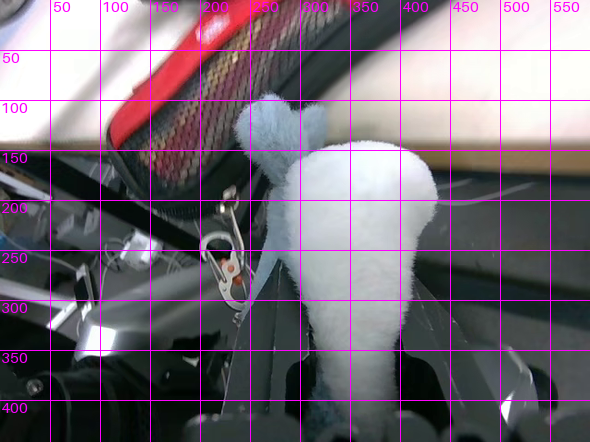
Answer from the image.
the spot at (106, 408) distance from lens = 20.3 cm
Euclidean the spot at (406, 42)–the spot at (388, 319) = 15.6 cm
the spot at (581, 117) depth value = 12.4 cm
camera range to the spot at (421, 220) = 7.3 cm
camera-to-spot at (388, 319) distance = 6.4 cm
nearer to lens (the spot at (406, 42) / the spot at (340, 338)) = The spot at (340, 338)
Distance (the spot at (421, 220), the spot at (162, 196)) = 14.3 cm
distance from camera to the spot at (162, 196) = 18.3 cm
